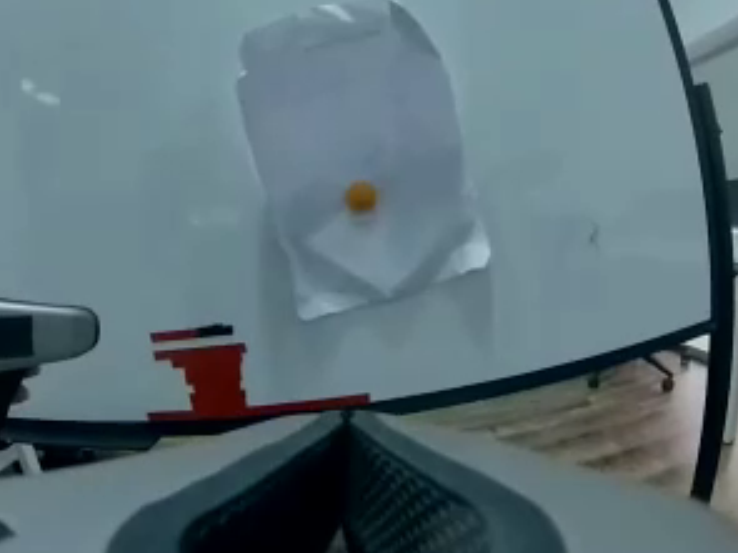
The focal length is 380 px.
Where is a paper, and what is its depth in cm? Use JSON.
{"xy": [348, 108], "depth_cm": 35.9}
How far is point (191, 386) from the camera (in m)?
0.378
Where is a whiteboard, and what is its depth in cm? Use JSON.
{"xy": [71, 156], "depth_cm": 37.8}
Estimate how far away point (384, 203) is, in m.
0.376
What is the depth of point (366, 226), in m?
0.376
